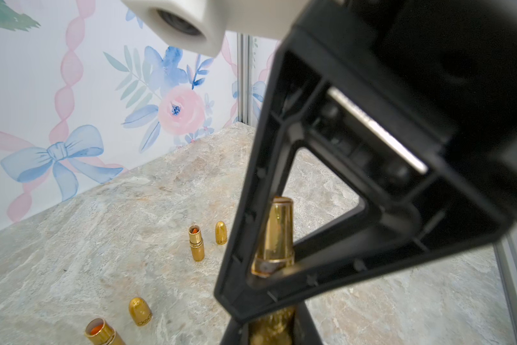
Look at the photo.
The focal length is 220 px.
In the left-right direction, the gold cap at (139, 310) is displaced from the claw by 154 mm to the left.
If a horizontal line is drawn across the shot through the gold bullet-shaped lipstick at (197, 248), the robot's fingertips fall below it.
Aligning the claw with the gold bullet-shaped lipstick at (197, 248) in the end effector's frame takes 109 mm to the left and 139 mm down.
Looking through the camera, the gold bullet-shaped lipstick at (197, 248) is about 320 mm away.
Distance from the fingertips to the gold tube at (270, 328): 23 mm.
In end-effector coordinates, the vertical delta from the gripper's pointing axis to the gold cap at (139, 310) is 152 mm down.
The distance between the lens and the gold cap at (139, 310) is 253 mm.
